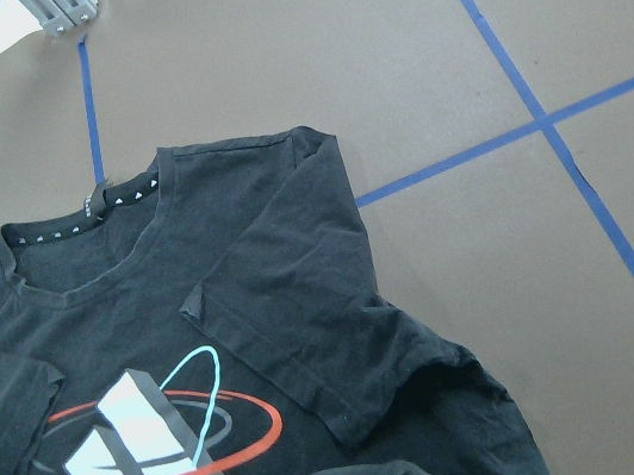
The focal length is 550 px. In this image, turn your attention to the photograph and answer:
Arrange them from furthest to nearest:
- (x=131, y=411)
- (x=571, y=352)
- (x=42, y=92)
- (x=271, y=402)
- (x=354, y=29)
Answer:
(x=42, y=92) → (x=354, y=29) → (x=131, y=411) → (x=271, y=402) → (x=571, y=352)

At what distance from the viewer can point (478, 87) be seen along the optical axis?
1.552 feet

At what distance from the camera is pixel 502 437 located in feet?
1.156

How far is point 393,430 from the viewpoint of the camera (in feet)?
1.243

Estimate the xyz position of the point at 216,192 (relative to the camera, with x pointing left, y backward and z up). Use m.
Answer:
(0.092, -0.509, 0.041)

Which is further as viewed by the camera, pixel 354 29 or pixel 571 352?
pixel 354 29

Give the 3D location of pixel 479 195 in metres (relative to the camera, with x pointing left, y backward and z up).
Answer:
(-0.128, -0.431, 0.033)

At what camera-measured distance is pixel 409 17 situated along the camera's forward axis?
528 mm

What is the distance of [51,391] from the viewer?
469 mm

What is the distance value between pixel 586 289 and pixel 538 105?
0.161m

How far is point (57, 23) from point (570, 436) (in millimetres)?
673

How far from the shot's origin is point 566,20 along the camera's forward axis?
473 mm

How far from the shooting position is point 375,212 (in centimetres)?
45.4

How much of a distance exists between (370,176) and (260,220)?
10.2 cm

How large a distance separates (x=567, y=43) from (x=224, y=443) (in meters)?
0.429

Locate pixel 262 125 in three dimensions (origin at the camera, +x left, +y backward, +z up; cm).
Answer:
(5.2, -53.0, 10.7)

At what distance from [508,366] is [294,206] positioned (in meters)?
0.212

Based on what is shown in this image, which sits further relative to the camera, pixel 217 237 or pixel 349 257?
pixel 217 237

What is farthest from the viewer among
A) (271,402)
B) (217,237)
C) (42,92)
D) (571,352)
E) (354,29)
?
(42,92)

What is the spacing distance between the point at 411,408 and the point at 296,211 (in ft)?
0.613

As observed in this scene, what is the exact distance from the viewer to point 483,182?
1.427ft

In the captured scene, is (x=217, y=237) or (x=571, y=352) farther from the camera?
(x=217, y=237)

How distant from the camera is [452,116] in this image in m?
0.469
